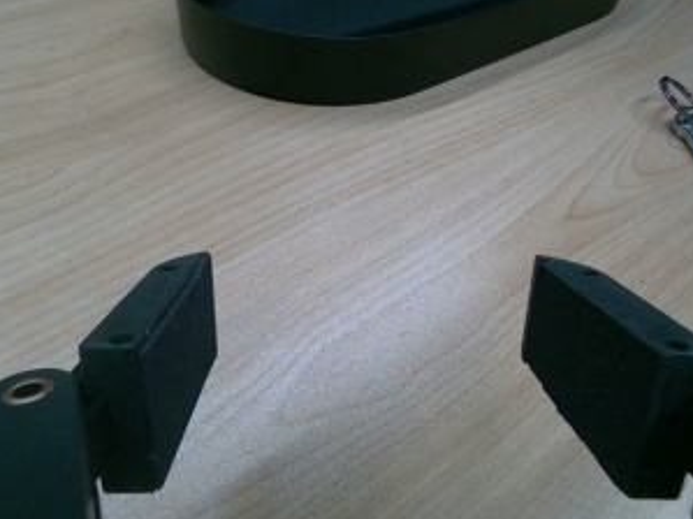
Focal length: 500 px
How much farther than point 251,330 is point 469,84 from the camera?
roughly 3.8in

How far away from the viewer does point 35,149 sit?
roughly 7.5in

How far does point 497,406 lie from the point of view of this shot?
roughly 5.4in

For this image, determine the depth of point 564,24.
roughly 11.0in

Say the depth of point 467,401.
roughly 5.4in

